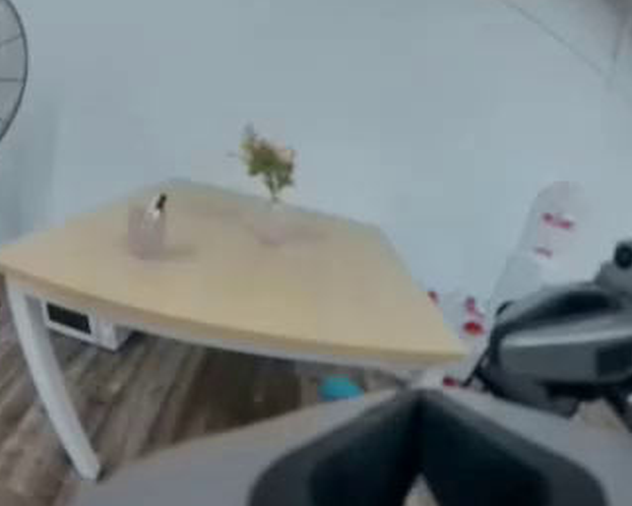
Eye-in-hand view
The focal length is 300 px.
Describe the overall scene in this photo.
A light wooden table with white legs stands on a wood-look floor against a pale wall. A small vase of flowers and a pinkish translucent container sit on the tabletop. Dark gripper fingers show at the bottom edge, and grey and black equipment is visible at the right.

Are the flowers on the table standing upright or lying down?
The flowers are standing upright.

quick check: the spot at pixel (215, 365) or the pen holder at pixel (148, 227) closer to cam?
the pen holder at pixel (148, 227)

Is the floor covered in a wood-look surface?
Yes, the floor has a brown wood-plank look.

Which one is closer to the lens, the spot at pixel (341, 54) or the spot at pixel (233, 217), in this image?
the spot at pixel (233, 217)

